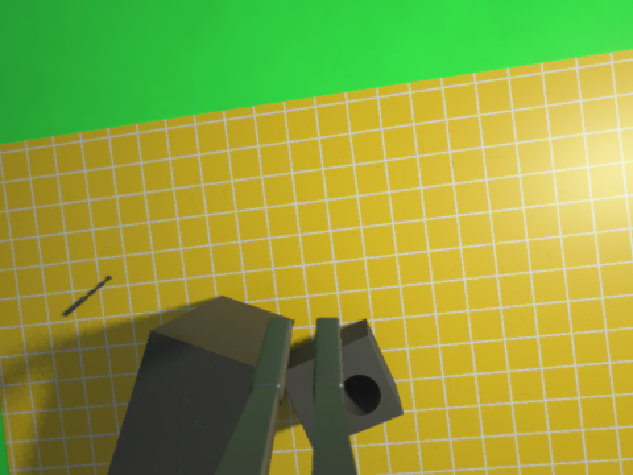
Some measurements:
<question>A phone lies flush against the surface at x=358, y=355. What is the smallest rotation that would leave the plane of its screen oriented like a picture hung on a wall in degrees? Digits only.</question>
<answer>90</answer>
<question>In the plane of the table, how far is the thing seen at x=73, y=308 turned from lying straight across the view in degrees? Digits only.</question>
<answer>39</answer>
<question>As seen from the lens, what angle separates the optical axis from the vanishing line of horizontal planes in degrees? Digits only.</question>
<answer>84</answer>
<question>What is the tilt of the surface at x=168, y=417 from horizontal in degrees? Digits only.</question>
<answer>0</answer>
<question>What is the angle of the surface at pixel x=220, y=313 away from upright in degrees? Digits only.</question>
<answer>0</answer>
